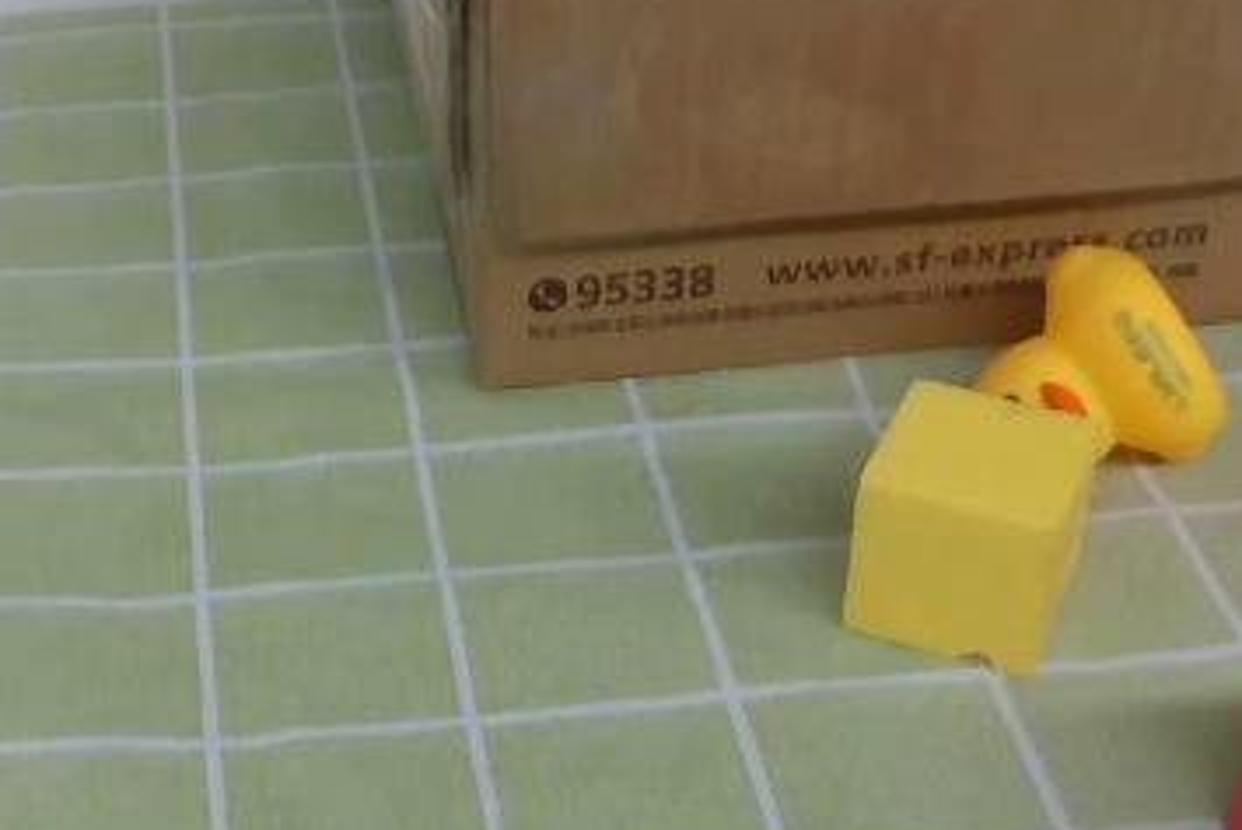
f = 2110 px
true width of the yellow cube at column 977, row 481 = 4 cm
Distance (the yellow duck at column 1117, row 358, the yellow cube at column 977, row 481) = 5 cm
